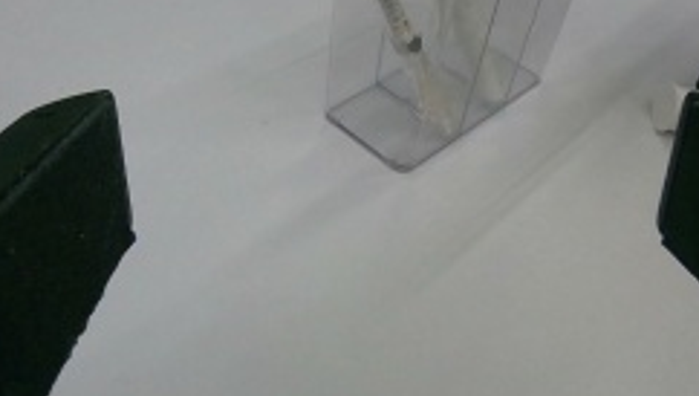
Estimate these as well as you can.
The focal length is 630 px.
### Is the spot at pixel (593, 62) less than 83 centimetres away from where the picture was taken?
Yep.

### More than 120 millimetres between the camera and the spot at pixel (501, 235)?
Yep.

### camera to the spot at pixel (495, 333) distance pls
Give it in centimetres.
About 25.0 centimetres.

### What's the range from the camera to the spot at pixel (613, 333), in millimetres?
Roughly 255 millimetres.

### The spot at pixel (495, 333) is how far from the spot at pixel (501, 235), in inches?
My estimate is 2.0 inches.

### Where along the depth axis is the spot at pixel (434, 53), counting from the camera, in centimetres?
The depth is 25.7 centimetres.

